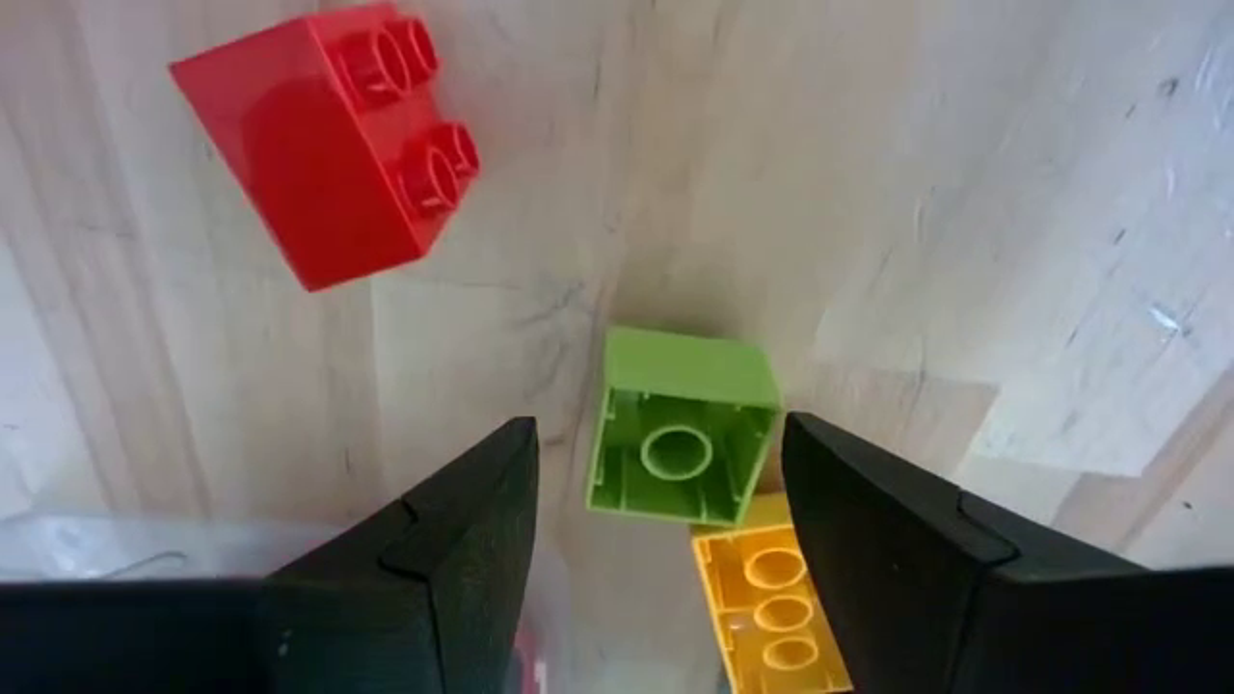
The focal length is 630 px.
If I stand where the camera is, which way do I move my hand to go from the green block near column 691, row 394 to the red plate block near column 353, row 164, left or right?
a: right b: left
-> b: left
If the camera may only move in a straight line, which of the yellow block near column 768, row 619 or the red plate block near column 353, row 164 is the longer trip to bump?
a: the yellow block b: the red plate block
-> a: the yellow block
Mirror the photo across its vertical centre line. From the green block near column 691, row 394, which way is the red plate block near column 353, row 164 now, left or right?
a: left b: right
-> b: right
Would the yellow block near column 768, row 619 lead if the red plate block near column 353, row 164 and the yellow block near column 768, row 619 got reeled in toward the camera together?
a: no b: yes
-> a: no
